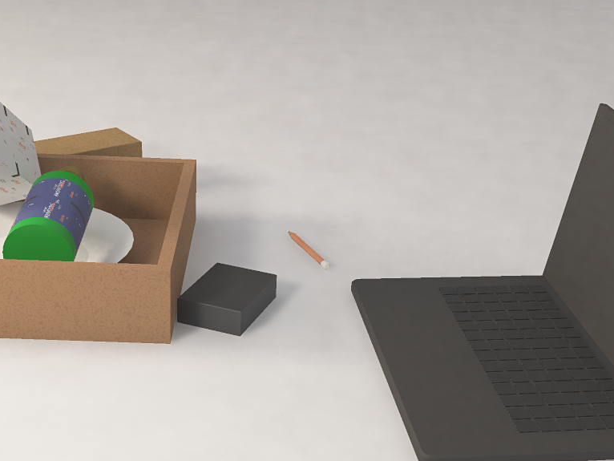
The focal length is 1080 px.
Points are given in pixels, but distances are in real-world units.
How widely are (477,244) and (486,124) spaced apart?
471 mm

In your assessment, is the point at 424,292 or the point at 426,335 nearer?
the point at 426,335

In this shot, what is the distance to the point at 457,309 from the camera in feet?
3.507

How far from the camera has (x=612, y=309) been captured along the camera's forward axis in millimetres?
997

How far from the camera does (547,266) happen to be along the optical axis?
1.147 metres

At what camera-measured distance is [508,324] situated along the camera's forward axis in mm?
1044

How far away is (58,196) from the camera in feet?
3.504

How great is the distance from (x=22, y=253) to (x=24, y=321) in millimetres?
70

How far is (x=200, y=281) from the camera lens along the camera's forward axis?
1.067 meters

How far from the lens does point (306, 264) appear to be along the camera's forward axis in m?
1.177

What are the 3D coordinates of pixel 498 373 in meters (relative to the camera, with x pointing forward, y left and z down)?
(0.958, -0.169, 0.126)

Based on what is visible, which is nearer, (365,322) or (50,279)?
(50,279)

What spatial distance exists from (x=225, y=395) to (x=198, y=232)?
35.2 centimetres

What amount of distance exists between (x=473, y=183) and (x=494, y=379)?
526 millimetres

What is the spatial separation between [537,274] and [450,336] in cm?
20.8

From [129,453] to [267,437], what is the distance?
0.111 m

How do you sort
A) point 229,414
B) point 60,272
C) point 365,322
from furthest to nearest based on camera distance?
point 365,322 > point 60,272 > point 229,414

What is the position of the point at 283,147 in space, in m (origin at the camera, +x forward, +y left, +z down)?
(1.533, 0.034, -0.117)

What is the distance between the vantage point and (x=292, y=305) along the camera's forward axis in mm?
1089

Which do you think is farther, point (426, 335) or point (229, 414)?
point (426, 335)

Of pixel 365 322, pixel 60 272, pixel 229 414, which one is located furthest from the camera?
pixel 365 322

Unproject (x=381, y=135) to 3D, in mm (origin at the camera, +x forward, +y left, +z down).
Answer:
(1604, -110, -140)

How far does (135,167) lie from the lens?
124.0 centimetres
